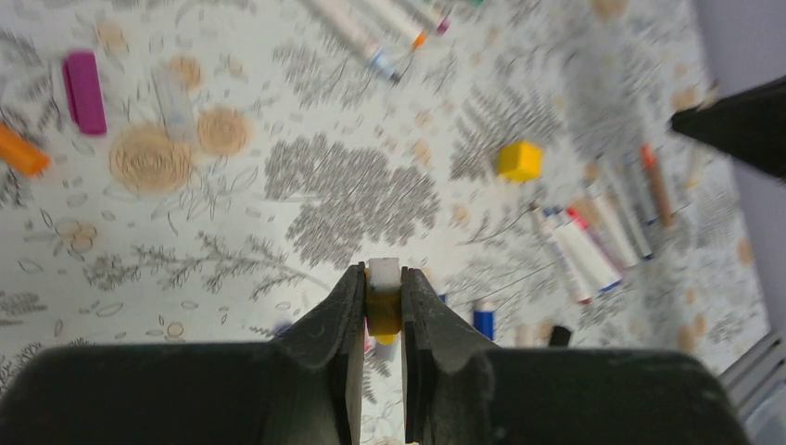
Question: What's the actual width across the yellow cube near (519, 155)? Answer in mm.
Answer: I'd estimate 34 millimeters.

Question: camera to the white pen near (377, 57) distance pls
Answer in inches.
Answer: It's 11.2 inches away.

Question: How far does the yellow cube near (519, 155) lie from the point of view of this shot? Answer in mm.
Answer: Around 327 millimeters.

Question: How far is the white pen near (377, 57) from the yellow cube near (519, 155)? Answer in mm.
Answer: They're about 137 millimeters apart.

